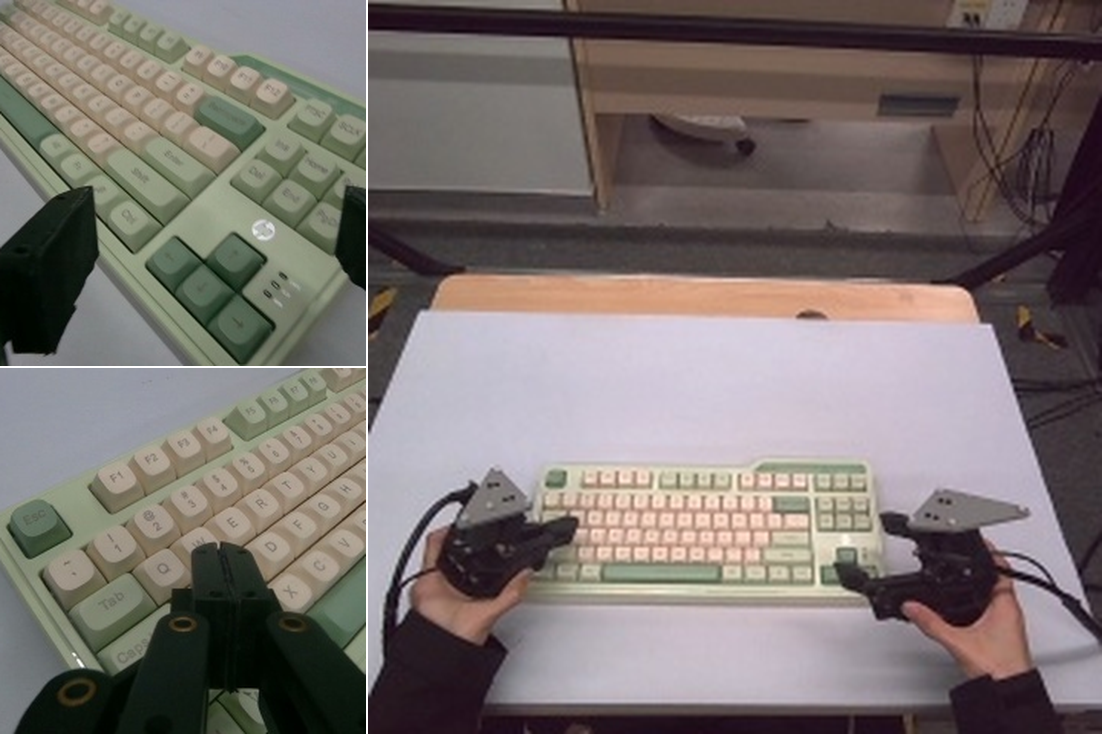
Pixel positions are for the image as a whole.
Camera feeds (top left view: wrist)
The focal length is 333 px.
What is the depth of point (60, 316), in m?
0.072
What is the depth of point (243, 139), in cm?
17.1
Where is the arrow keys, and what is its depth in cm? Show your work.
Location: (208, 284)
Edge pixels: (188, 278), (218, 308)
Size in pixels = √((218 − 188)² + (308 − 278)²) = 42 px
Physical size ≈ 1.6 cm
Depth = focal length × physical size ÷ size in pixels = 333 × 1.6 ÷ 42 = 12.7 cm
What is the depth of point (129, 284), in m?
0.146
